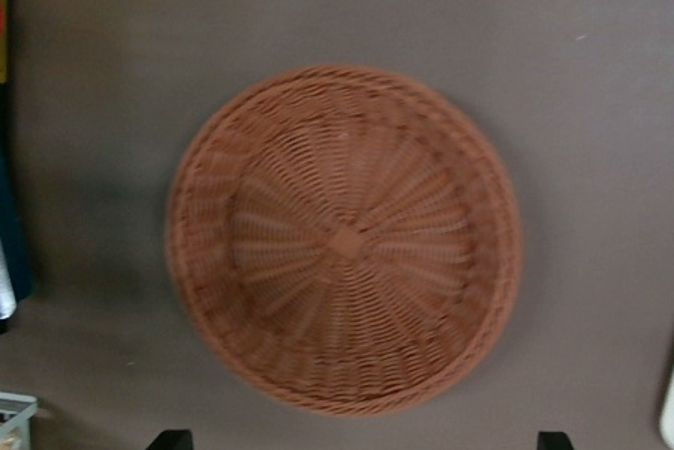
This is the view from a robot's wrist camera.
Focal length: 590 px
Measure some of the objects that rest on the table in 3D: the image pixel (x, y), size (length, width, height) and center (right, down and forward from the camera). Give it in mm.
brown wicker basket: [345, 240], [282, 282, 57], [8, 17, 502] mm

